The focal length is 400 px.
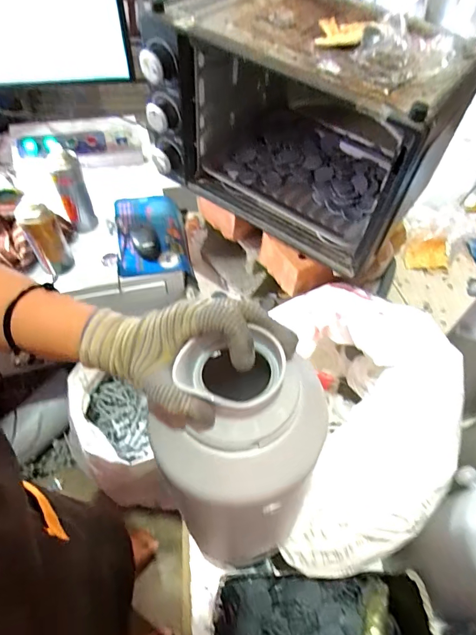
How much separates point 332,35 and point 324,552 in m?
0.701

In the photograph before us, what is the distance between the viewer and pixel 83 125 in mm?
1172

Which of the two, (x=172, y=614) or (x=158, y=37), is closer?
(x=158, y=37)

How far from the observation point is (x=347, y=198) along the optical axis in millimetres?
731

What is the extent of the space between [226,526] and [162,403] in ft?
0.922

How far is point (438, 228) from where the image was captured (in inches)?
42.75

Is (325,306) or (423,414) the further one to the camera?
(325,306)

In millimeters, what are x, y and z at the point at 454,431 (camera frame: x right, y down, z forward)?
(307, 161, 565)

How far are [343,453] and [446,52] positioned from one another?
0.580m

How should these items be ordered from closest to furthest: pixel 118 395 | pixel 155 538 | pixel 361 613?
pixel 361 613
pixel 118 395
pixel 155 538

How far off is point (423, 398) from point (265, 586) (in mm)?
372

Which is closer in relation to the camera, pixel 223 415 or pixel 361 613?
pixel 223 415

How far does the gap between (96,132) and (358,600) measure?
122.5cm

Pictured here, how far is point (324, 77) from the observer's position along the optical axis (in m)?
0.500

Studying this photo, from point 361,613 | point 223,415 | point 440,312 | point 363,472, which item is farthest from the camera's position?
point 440,312

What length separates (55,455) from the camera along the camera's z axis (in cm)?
147.7

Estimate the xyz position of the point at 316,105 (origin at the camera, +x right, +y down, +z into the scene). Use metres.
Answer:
(0.175, -0.474, 0.874)

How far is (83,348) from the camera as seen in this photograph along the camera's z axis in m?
0.343

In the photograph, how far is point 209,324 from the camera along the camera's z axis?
300mm

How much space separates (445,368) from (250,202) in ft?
1.429

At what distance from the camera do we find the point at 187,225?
45.68 inches

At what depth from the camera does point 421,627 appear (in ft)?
2.008

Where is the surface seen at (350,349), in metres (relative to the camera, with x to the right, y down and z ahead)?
(0.208, 0.058, 0.736)
